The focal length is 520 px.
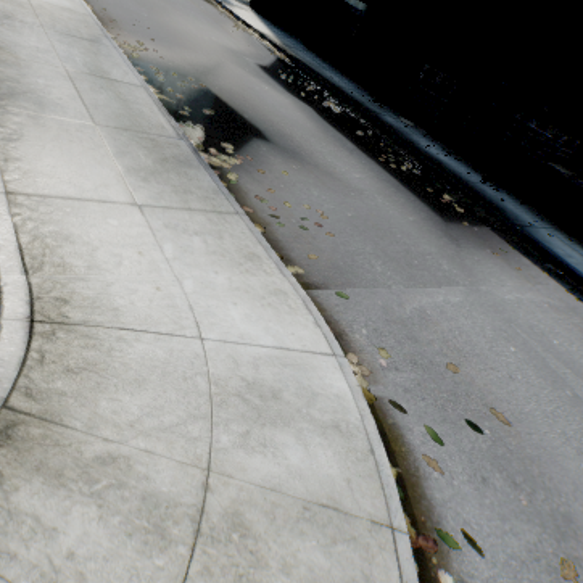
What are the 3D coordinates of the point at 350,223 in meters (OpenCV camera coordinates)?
(0.90, -1.11, 8.19)

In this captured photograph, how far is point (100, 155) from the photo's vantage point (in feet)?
19.2

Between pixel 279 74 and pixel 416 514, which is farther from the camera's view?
pixel 279 74

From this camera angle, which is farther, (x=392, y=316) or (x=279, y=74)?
(x=279, y=74)

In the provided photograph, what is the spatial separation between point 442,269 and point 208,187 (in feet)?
13.2

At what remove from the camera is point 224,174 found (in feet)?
24.6

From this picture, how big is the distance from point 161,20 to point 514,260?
37.0 feet

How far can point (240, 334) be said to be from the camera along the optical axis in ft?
15.0

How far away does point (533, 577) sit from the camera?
14.3 ft

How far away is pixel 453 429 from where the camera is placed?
5.31 meters

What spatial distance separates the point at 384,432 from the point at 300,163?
585 centimetres

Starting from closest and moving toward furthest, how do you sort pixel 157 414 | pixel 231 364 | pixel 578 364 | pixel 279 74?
pixel 157 414, pixel 231 364, pixel 578 364, pixel 279 74

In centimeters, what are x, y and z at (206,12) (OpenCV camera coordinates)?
(-317, -1045, 1800)

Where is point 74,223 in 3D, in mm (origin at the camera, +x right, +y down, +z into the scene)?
(-2056, -652, 4659)

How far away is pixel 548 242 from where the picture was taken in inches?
463

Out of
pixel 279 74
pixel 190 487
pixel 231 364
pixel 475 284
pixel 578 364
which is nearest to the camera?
pixel 190 487

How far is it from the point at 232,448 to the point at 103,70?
712 centimetres

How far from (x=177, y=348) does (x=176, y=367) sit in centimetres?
20

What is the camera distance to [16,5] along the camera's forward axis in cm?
873

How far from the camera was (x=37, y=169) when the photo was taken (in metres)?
5.03

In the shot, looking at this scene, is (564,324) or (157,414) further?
(564,324)

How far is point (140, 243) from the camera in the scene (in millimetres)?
4888

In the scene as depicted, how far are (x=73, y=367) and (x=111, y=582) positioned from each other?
1358 millimetres
